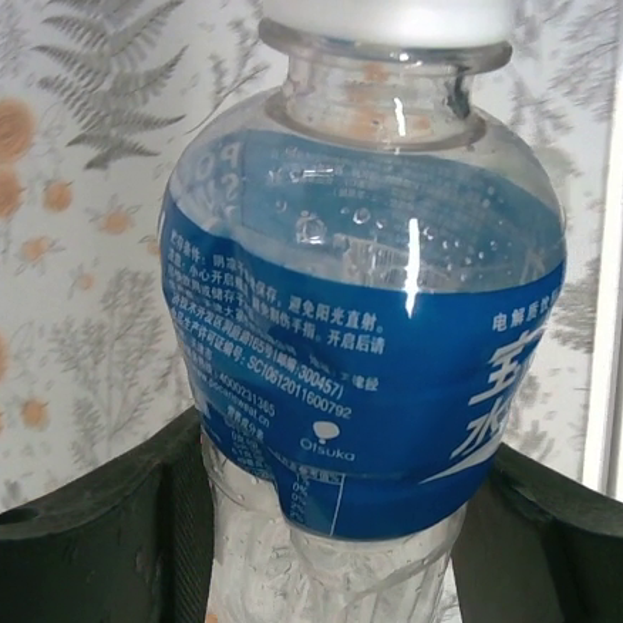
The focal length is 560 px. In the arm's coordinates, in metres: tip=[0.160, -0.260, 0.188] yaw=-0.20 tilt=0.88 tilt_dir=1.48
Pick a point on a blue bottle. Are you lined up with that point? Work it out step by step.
Blue bottle: pixel (360, 356)
Spot straight below the gripper: (330, 412)
Error right in the picture ≈ 0.015 m
Error up in the picture ≈ 0.016 m
Picture right, in the arm's axes = (cos(yaw), sin(yaw)) = (cos(-0.20), sin(-0.20)) = (0.980, -0.199)
Picture up, in the arm's axes = (-sin(yaw), cos(yaw)) = (0.199, 0.980)
Move = error right × picture right + error up × picture up = 0.015 × (0.980, -0.199) + 0.016 × (0.199, 0.980) = (0.018, 0.013) m
New position = tip + move = (0.160, -0.260) + (0.018, 0.013) = (0.178, -0.247) m
Distance to move = √(0.018² + 0.013²) = 0.022 m
Lined up (within 0.02 m)? 0.022 ≥ 0.02, so no
